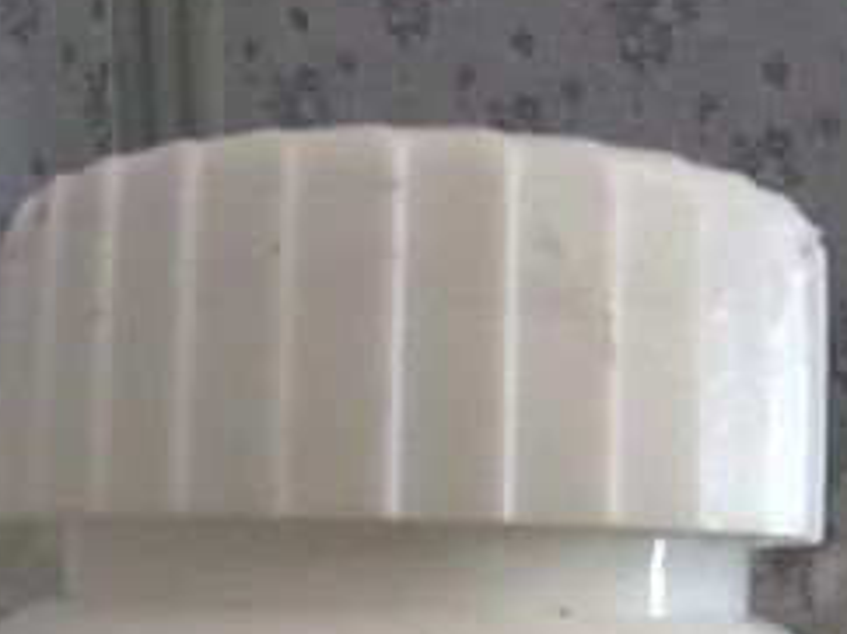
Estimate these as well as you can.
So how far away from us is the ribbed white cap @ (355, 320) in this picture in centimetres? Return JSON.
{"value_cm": 5.2}
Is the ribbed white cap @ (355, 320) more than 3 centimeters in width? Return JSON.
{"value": false}
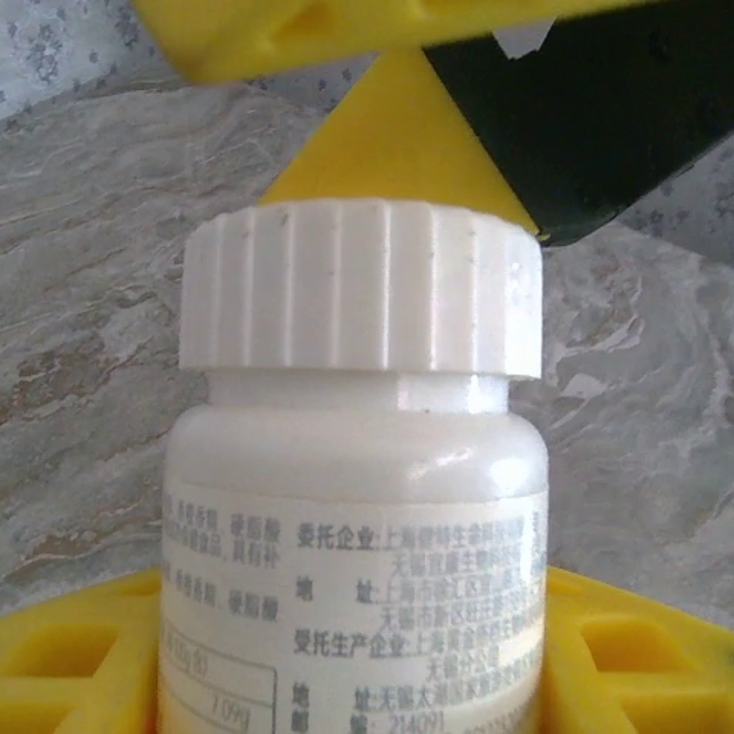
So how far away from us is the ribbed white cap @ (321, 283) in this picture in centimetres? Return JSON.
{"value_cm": 5.3}
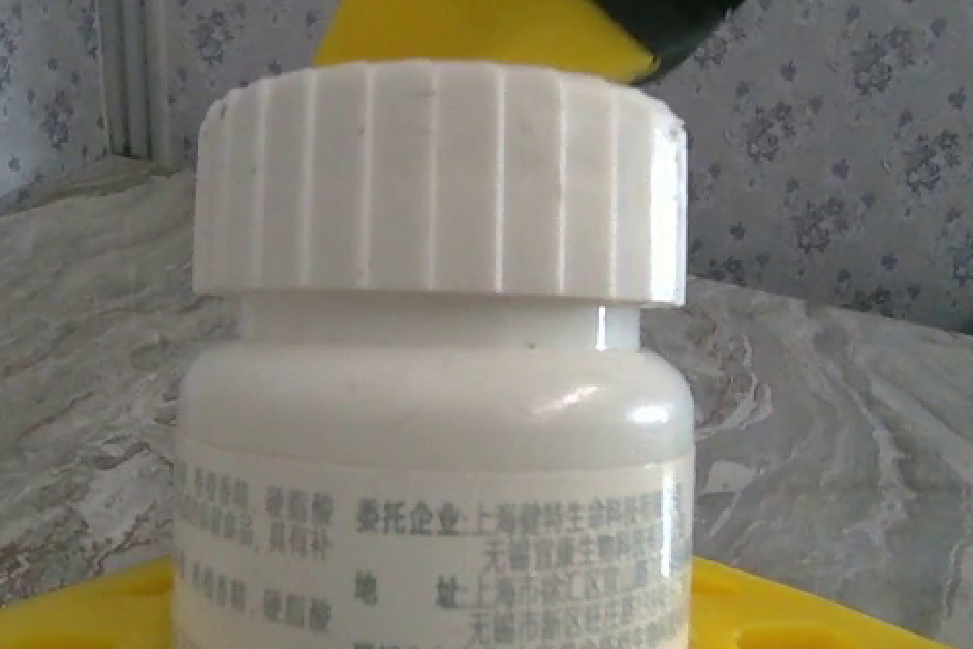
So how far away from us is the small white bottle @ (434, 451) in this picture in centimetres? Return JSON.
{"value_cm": 4.9}
